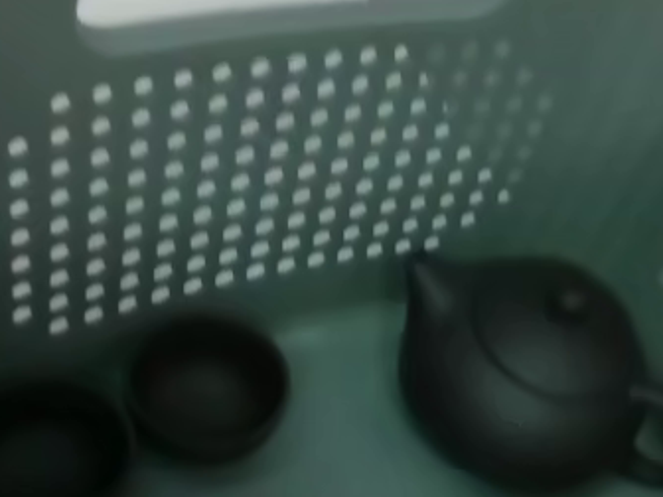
- If I'm looking through this camera, how far away is the black teapot near <535, 369>?
(A) 167.1 centimeters
(B) 35.0 centimeters
(C) 76.5 centimeters
- B
- the depth at the point at <79, 409>?
(A) 20.7 centimeters
(B) 35.0 centimeters
- B
- What's the distance to the point at <298, 75> from the camera position?
(A) 19.3 centimeters
(B) 32.9 centimeters
(C) 11.3 centimeters
- B
